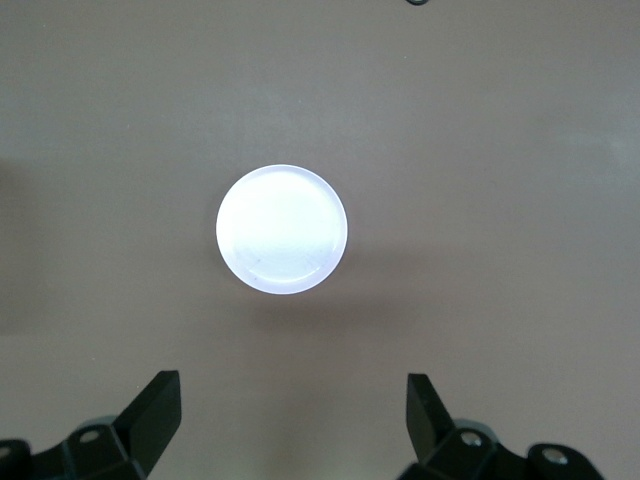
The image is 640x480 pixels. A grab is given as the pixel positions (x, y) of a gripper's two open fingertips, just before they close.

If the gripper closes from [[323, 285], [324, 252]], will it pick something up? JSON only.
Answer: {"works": false, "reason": "slips"}

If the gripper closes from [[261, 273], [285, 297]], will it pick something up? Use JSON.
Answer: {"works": false, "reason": "slips"}

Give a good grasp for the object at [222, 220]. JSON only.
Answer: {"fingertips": [[289, 201], [296, 151]]}

